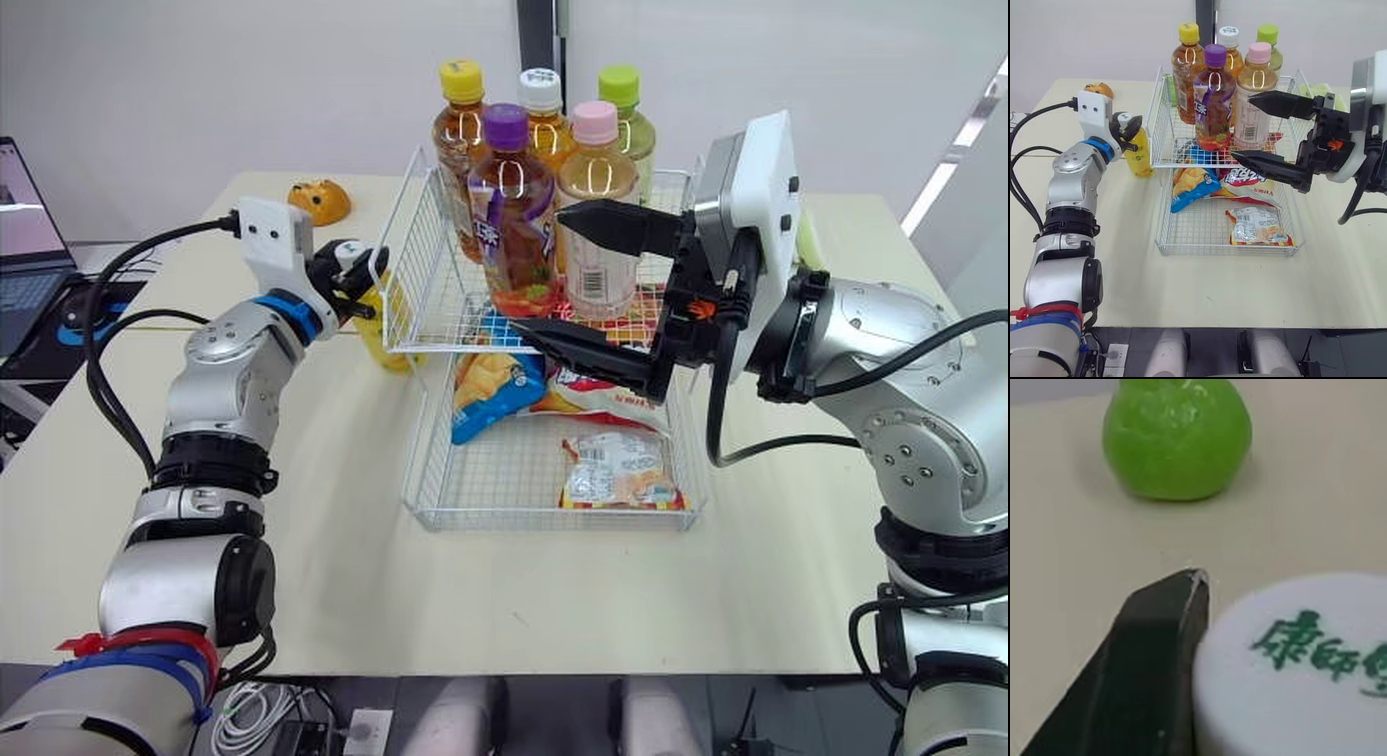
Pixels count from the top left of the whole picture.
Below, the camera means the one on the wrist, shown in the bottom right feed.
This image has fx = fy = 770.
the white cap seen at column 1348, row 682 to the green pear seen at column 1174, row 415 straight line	0.301 m
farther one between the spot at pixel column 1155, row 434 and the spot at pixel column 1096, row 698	the spot at pixel column 1155, row 434
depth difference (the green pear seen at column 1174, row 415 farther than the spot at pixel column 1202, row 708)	0.287 m
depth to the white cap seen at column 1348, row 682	0.070 m
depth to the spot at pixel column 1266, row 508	0.377 m
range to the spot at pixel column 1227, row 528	0.365 m
